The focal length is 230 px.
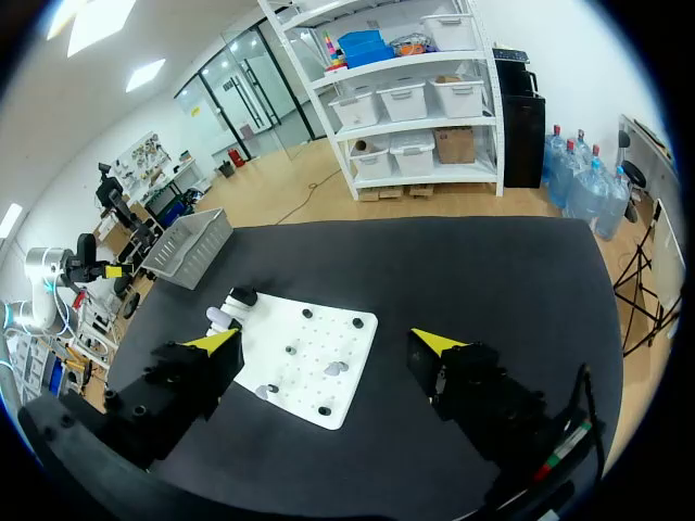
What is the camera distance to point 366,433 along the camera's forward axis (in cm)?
19.3

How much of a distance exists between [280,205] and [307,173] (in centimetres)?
61.4

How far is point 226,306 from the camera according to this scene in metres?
0.405

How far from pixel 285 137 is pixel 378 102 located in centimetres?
260.7

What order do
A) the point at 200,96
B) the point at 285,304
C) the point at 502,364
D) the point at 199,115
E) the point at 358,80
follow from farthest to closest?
the point at 199,115 > the point at 200,96 > the point at 358,80 > the point at 285,304 > the point at 502,364

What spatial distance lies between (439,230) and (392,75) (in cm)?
163.8

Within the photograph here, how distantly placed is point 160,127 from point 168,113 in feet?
1.273

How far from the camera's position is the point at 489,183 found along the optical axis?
4.610ft

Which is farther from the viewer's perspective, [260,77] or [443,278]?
[260,77]

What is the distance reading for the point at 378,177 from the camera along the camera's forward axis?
166.0 centimetres

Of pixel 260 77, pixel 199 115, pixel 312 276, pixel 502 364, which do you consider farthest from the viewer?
pixel 199 115

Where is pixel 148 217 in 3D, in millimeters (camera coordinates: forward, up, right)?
(2461, 512, -2645)

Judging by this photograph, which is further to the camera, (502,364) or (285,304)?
(285,304)

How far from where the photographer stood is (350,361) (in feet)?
0.850

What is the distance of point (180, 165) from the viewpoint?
3.570 m

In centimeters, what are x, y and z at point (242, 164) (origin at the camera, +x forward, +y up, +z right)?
(409.3, 177.9, -181.4)

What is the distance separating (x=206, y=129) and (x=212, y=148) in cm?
45.6

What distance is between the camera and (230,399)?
27.3 cm

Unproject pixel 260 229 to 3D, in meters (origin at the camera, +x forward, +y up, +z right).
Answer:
(0.568, 0.061, -0.189)

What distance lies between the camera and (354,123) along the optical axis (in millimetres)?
1373

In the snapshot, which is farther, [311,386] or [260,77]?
[260,77]

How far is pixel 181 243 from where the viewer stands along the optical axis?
28.94 inches

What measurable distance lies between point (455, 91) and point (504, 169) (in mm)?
689
